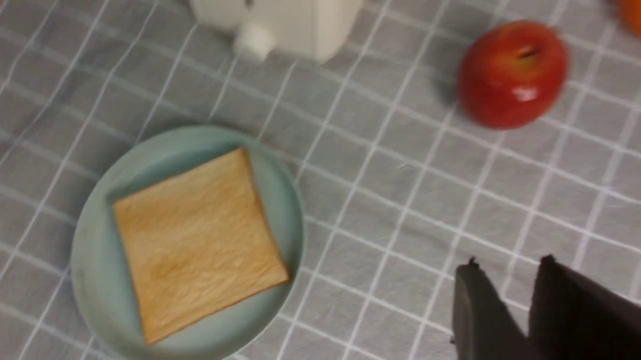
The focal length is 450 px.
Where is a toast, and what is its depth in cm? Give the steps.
Pixel: (198, 240)
Opposite edges: (131, 273), (264, 215)
Apparent size = √((264 − 131)² + (273 − 215)²) = 145 px
Actual size ≈ 10.9 cm
Distance from the camera = focal length × actual size ÷ apparent size = 450 × 10.9 ÷ 145 = 33.8 cm
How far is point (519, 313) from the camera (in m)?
0.358
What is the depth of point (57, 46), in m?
0.409
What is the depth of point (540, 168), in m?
0.381
